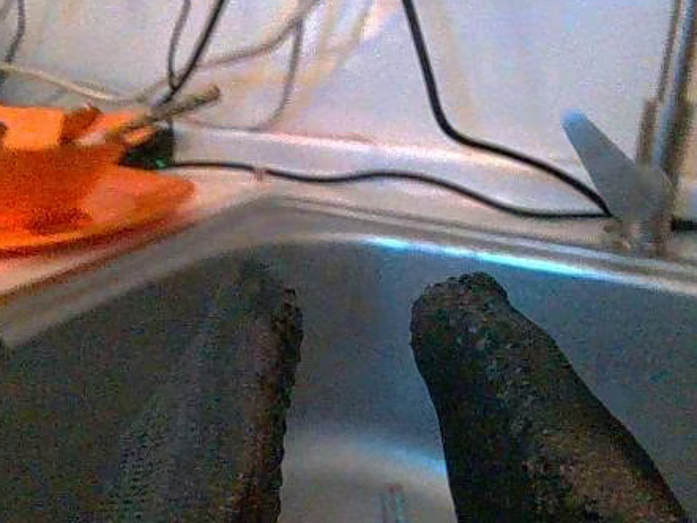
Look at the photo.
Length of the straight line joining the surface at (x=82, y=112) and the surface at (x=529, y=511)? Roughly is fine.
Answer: 339 mm
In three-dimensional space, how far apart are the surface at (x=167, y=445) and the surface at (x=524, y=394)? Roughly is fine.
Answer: 39 mm
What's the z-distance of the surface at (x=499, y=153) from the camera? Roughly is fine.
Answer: 412 mm
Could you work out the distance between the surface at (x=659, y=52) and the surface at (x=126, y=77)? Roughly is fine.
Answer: 453 mm
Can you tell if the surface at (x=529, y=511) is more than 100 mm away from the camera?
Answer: No
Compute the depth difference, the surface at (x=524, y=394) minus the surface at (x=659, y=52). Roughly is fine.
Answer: -328 mm
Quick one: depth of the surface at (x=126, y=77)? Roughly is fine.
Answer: 594 mm
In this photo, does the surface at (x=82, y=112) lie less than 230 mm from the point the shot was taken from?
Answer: No
